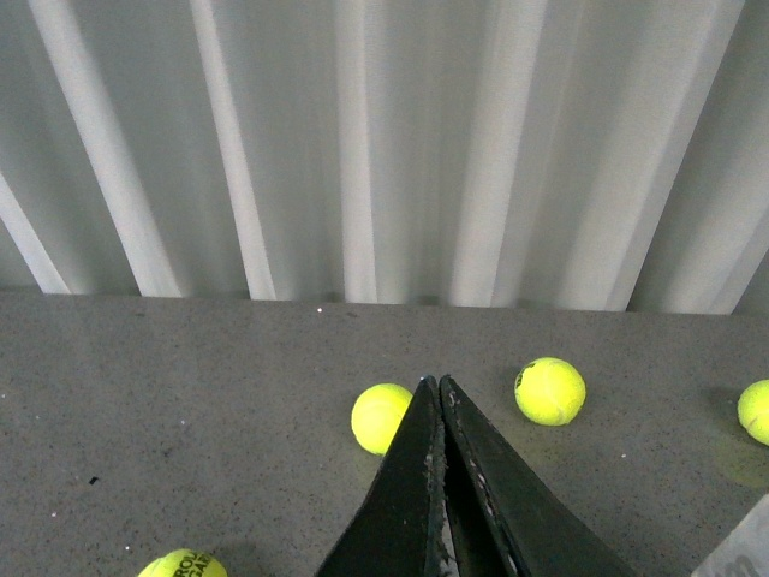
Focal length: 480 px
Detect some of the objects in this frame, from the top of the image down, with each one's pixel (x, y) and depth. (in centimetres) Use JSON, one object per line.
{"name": "white curtain", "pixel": [574, 154], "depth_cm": 55.9}
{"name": "yellow tennis ball", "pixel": [549, 391], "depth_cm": 47.3}
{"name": "yellow tennis ball", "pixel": [753, 403], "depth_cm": 48.0}
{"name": "yellow tennis ball", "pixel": [377, 414], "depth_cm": 43.7}

